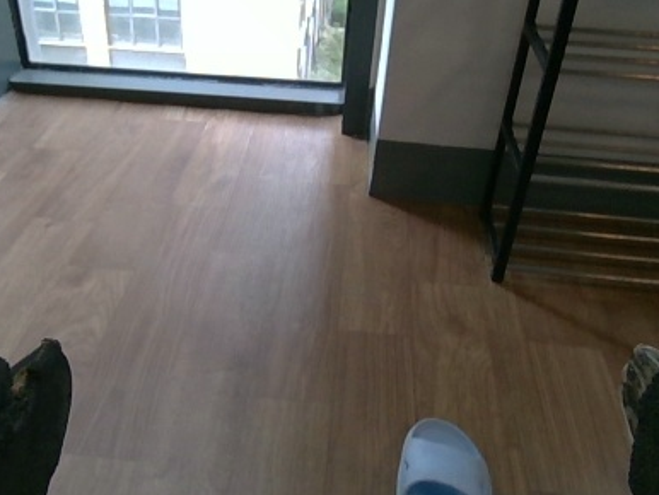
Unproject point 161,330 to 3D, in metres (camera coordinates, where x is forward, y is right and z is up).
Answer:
(0.815, -0.204, -0.100)

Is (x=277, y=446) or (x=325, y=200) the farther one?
(x=325, y=200)

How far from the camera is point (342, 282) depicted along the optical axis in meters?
0.902

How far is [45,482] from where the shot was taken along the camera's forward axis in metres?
0.089

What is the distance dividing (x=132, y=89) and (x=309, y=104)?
0.367m

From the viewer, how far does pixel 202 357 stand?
784 mm

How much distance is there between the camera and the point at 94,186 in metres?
1.078

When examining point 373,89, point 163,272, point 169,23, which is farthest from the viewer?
point 169,23

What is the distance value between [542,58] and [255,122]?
60.3 cm

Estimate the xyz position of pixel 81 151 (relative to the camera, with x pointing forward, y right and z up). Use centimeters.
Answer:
(117.4, -44.1, 17.1)

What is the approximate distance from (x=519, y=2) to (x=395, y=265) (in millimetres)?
394

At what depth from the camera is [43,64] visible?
57.11 inches

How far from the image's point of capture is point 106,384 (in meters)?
0.744

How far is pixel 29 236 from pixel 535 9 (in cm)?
76.3

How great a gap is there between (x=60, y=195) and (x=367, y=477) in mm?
668

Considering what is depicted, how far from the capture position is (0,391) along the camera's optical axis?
3.18 inches

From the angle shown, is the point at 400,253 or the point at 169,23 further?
the point at 169,23

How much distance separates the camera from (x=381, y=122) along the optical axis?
3.460 feet

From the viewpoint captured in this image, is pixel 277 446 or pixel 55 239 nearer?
pixel 277 446

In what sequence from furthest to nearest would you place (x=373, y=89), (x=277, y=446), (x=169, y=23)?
(x=169, y=23), (x=373, y=89), (x=277, y=446)

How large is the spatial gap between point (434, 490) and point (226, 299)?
1.211 ft

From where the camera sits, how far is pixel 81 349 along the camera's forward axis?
2.569 feet

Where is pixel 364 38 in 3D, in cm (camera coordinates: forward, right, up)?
(116.0, 5.9, 35.8)
